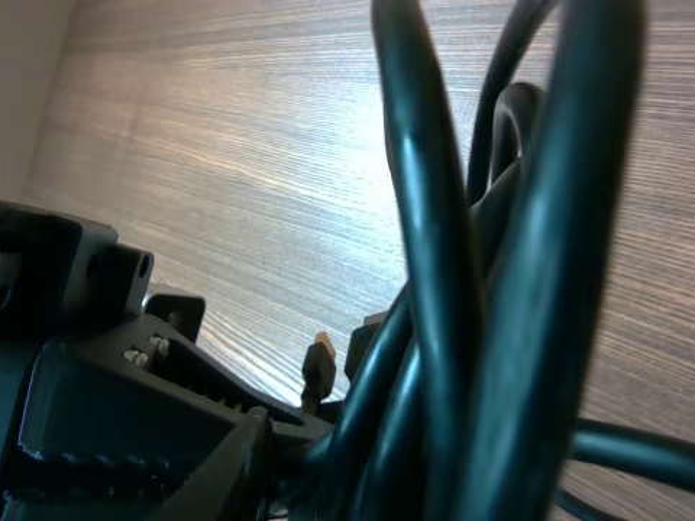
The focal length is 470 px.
which of the surface at 167,49 and the surface at 294,216 does the camera see from farther away
The surface at 167,49

Estimate the distance that separates the surface at 420,313 and the surface at 669,68. I need it in inches.
10.5 inches

Tell me the depth offset from the surface at 420,313 to the surface at 190,287. I need it in inches.
14.9 inches

How far is the surface at 290,478 from me, looking through this camera, in inches?
4.2 inches

I need to know: is the surface at 10,44 over 51 inches from the camera? Answer yes or no.
No

